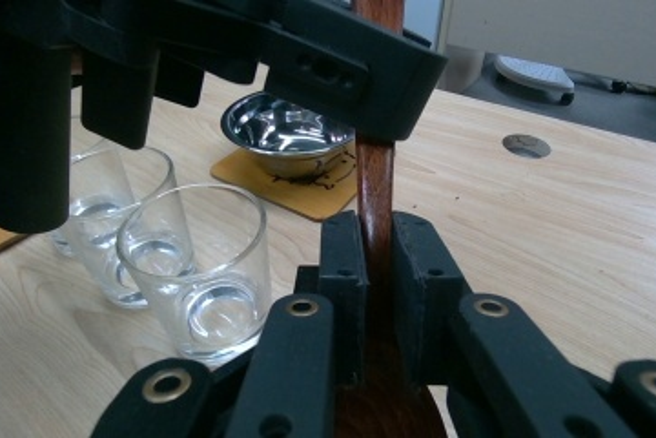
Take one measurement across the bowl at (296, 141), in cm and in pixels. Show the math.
Physical size ≈ 11.3 cm
Opposite edges: (225, 115), (337, 162)
Apparent size = √((337 − 225)² + (162 − 115)²) = 121 px
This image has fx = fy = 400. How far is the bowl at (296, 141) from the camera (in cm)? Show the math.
Distance from the camera = focal length × physical size ÷ apparent size = 400 × 11.3 ÷ 121 = 37.4 cm
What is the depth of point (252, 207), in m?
0.217
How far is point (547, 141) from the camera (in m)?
0.429
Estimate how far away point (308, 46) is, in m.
0.088
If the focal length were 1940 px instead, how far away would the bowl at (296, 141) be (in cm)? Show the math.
Distance from the camera = focal length × physical size ÷ apparent size = 1940 × 11.3 ÷ 121 = 181.2 cm
